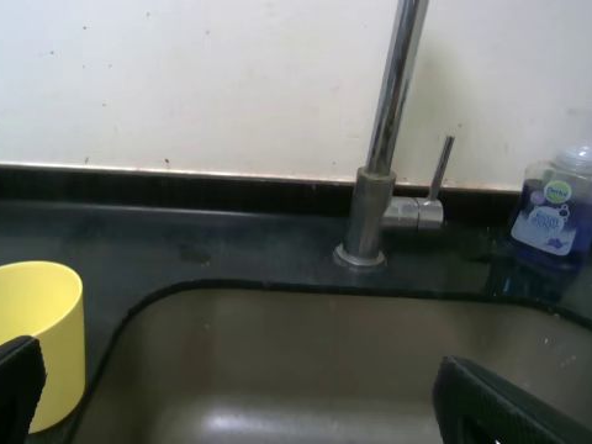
the faucet at (387,136) distance (gripper tips): 30.8 cm
hand lateral shift for the soap bottle at (564,202): right by 29.5 cm
remaining stroke from fingertips to the soap bottle at (564,202): 28.7 cm
